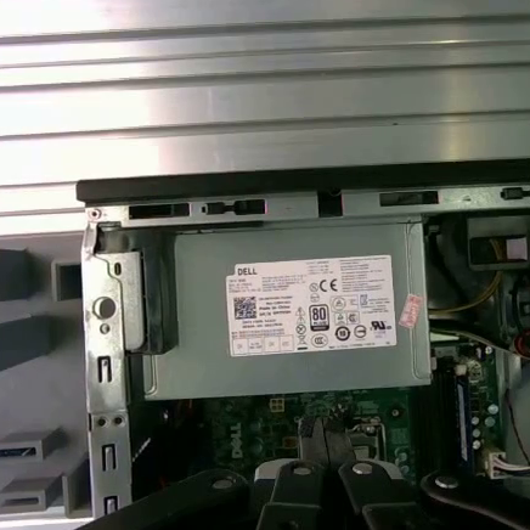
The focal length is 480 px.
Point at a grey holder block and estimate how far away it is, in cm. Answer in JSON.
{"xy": [28, 495], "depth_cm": 34.3}
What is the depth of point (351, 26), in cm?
38.7
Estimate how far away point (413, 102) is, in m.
0.387
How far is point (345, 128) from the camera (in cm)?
38.5
